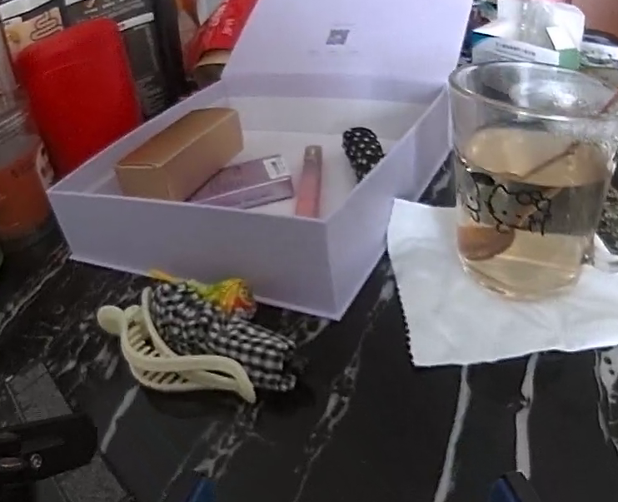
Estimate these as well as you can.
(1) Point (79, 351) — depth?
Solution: approximately 27.2cm
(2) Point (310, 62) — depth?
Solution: approximately 43.9cm
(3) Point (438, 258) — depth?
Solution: approximately 28.8cm
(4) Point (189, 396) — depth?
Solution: approximately 23.3cm
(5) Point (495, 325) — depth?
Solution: approximately 23.9cm
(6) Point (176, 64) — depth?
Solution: approximately 52.0cm
